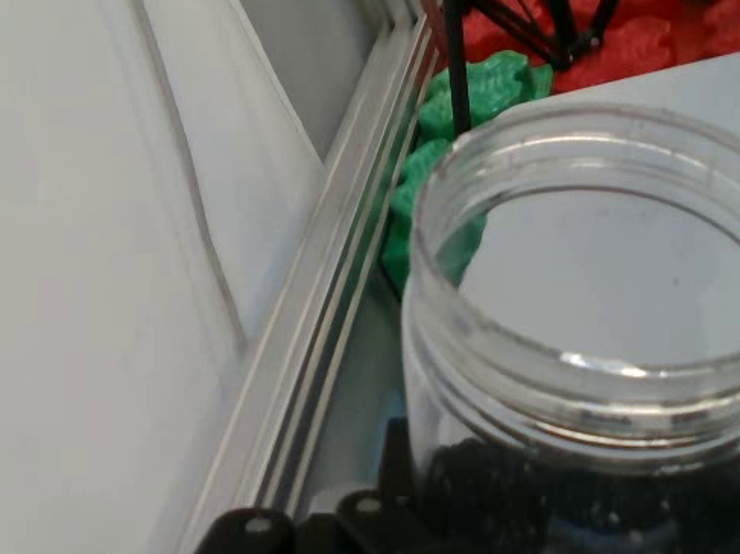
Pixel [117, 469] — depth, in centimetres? about 63.1 cm
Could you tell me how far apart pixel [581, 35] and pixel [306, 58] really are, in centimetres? about 28.5 cm
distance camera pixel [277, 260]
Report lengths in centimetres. about 84.9 cm
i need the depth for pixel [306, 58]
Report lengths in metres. about 0.973 m
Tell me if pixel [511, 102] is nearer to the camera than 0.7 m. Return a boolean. false
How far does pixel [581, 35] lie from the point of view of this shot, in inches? about 37.6 in
